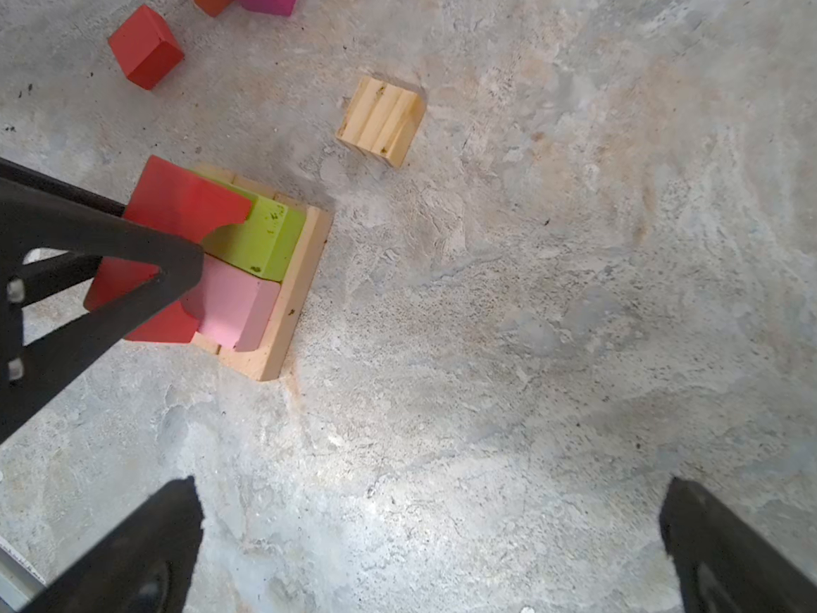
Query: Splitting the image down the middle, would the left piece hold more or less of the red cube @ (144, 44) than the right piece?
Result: more
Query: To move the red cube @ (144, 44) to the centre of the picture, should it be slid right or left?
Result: right
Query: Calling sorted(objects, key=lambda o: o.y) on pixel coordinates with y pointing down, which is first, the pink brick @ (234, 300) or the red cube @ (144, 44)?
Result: the red cube
